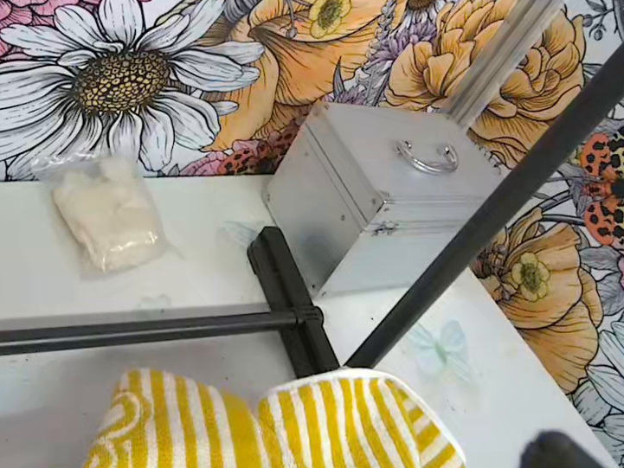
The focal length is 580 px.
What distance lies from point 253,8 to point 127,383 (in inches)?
14.96

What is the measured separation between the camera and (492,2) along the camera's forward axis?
81.7 cm

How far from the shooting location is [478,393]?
0.76 m

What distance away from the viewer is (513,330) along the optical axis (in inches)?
34.34

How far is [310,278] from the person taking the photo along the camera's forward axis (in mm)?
718

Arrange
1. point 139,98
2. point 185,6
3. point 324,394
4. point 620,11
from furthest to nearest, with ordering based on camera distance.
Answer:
point 620,11 > point 139,98 > point 185,6 > point 324,394

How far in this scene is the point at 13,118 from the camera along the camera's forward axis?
55.8 centimetres

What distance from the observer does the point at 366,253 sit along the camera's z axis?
687 mm

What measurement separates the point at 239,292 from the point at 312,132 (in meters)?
0.20

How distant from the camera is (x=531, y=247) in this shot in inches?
35.80

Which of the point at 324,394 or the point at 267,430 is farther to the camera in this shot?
the point at 324,394

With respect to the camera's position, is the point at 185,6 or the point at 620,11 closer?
the point at 185,6

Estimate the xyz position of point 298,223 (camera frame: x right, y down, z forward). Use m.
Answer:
(-0.022, -0.017, 0.733)

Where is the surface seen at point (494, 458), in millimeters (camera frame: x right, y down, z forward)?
(193, 221, 704)

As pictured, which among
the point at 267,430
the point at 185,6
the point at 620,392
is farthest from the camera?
the point at 620,392

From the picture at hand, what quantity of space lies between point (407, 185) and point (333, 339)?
184 mm

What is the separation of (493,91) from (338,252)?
420mm

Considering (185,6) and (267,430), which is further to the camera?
(185,6)

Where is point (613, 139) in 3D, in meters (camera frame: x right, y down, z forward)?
(0.393, -0.124, 0.809)

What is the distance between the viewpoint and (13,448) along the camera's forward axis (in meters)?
0.45

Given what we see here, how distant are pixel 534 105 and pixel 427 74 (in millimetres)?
162

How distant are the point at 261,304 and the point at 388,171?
0.20 metres

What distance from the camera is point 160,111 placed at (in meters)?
0.65
